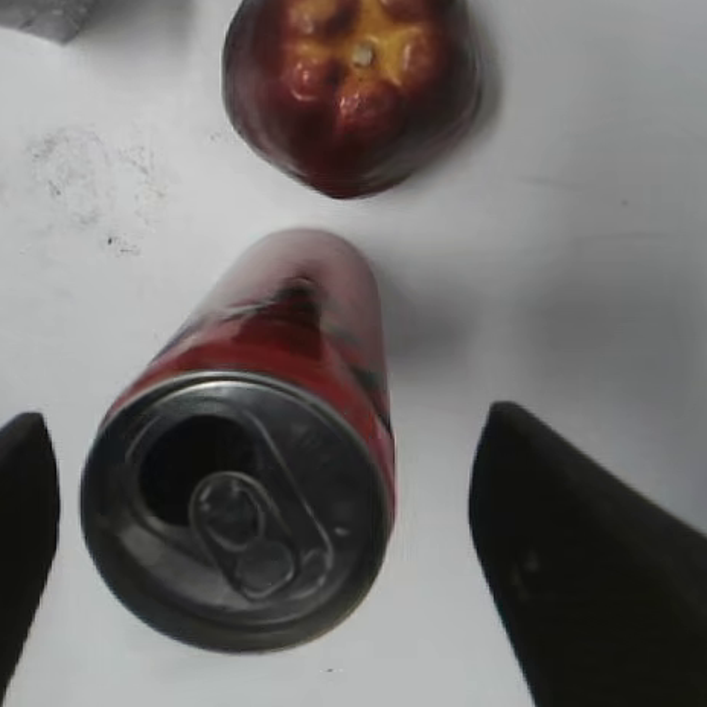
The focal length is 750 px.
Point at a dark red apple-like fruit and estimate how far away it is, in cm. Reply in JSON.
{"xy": [351, 70], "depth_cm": 17.1}
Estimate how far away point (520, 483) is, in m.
0.100
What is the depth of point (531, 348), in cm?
25.6
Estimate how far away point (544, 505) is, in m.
0.093
